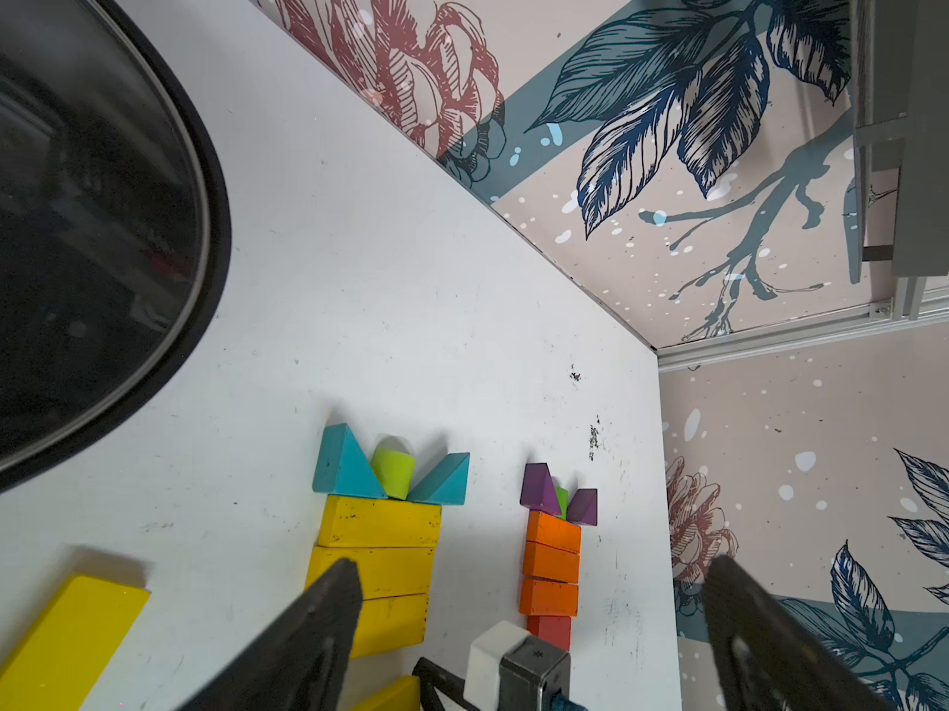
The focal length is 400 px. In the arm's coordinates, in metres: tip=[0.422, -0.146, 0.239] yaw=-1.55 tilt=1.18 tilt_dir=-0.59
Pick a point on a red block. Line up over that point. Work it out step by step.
Red block: pixel (551, 628)
Going straight down, the gripper lands at: (199, 545)
Offset right in the image ≈ 0.318 m
Offset up in the image ≈ -0.084 m
Image right, in the arm's axes = (cos(yaw), sin(yaw)) = (cos(-1.55), sin(-1.55)) = (0.021, -1.000)
Image up, in the arm's axes = (-sin(yaw), cos(yaw)) = (1.000, 0.021)
Move = offset right × image right + offset up × image up = 0.318 × (0.021, -1.000) + (-0.084) × (1.000, 0.021) = (-0.077, -0.320) m
New position = tip + move = (0.422, -0.146) + (-0.077, -0.320) = (0.345, -0.466) m
Length of the move = √((-0.077)² + (-0.320)²) = 0.329 m
Lined up before the move (within 0.02 m)? 0.329 ≥ 0.02, so no
